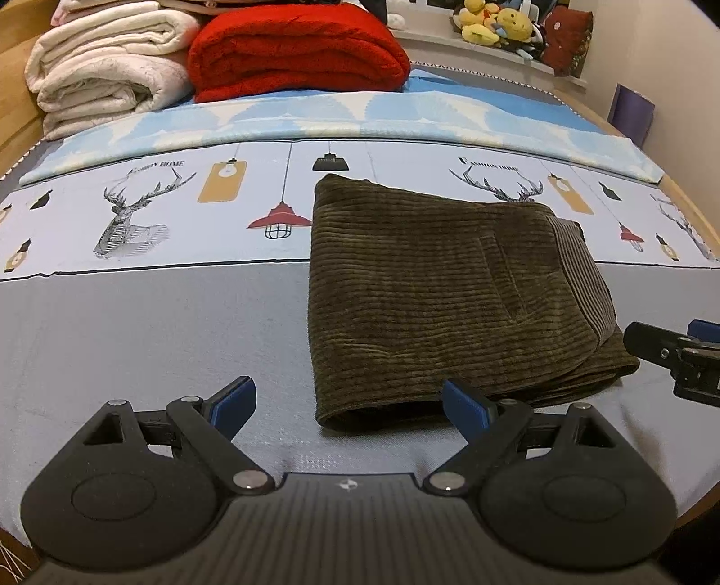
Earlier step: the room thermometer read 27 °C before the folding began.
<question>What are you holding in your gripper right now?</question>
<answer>Your gripper isn't holding anything; its jaws are open and empty.</answer>
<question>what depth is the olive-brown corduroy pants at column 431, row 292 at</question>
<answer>29.0 cm</answer>
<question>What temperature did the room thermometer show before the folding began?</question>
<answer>The thermometer showed 27 °C.</answer>
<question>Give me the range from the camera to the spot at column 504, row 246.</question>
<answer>31.7 cm</answer>
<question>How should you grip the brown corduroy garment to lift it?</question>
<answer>Pinch a fabric edge firmly</answer>
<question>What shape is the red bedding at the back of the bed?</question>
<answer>It is folded into a thick, rounded bundle.</answer>
